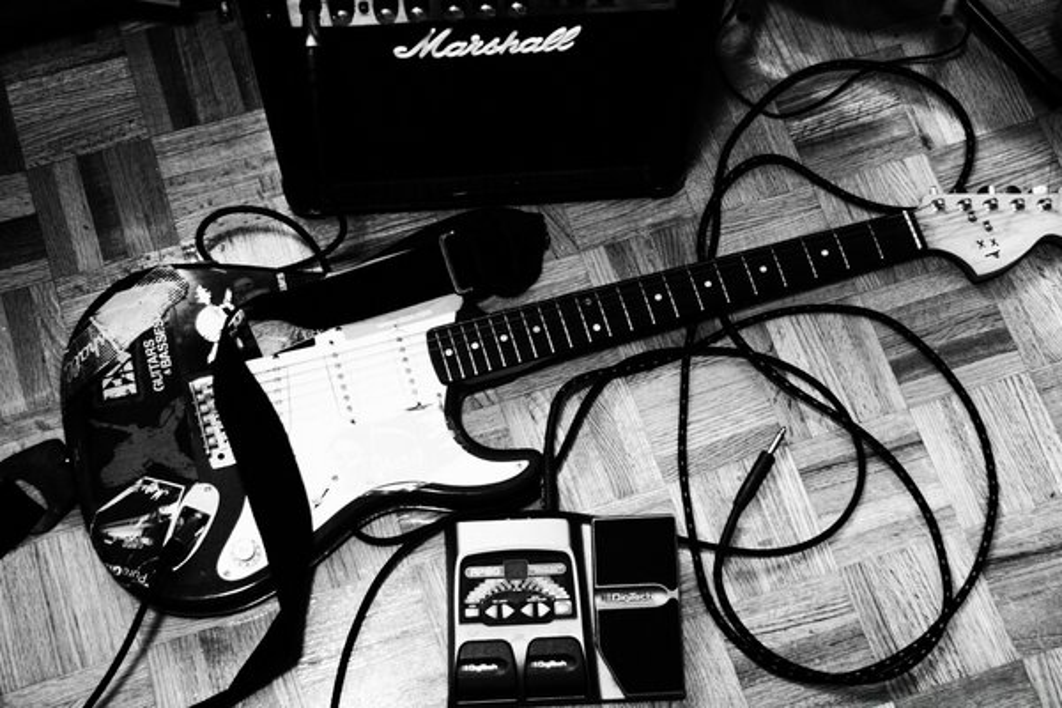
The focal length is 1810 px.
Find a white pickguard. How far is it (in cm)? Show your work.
Position in the image: (354, 420)
Opposite edges: (220, 558), (457, 307)
Size in the image = √((457 - 220)² + (558 - 307)²) = 345 px
Actual size ≈ 29.1 cm
Distance = focal length · actual size / size in the image = 1810 · 29.1 / 345 = 152.7 cm
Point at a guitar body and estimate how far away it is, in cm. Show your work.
Position in the image: (321, 411)
Opposite edges: (66, 436), (533, 454)
Size in the image = √((533 - 66)² + (454 - 436)²) = 467 px
Actual size ≈ 39.3 cm
Distance = focal length · actual size / size in the image = 1810 · 39.3 / 467 = 152.3 cm
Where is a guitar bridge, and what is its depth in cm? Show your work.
Position in the image: (211, 423)
Opposite edges: (197, 379), (222, 466)
Size in the image = √((222 - 197)² + (466 - 379)²) = 91 px
Actual size ≈ 7.6 cm
Distance = focal length · actual size / size in the image = 1810 · 7.6 / 91 = 151.2 cm
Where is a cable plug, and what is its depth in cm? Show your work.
Position in the image: (758, 473)
Opposite edges: (735, 512), (783, 427)
Size in the image = √((783 - 735)² + (512 - 427)²) = 98 px
Actual size ≈ 8.4 cm
Distance = focal length · actual size / size in the image = 1810 · 8.4 / 98 = 155.1 cm
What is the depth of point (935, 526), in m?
1.555
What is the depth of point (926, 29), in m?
1.710
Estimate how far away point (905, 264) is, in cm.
163.7
